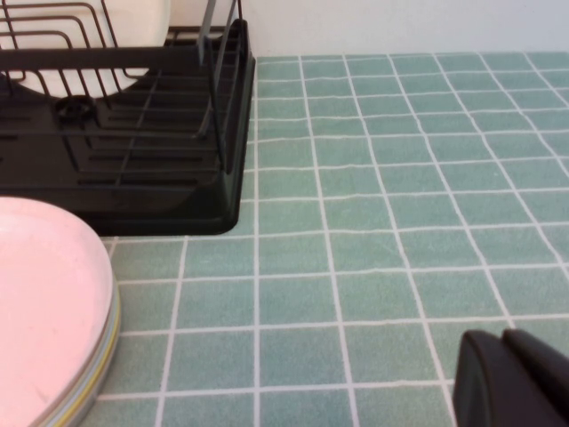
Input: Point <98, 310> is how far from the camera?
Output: Around 30cm.
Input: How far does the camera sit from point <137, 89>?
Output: Around 51cm.
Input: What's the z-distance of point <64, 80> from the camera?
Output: Around 47cm.
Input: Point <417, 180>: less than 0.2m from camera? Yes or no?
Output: No.
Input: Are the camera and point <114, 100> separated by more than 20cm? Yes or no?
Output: Yes.
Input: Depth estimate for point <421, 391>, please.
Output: Around 29cm.
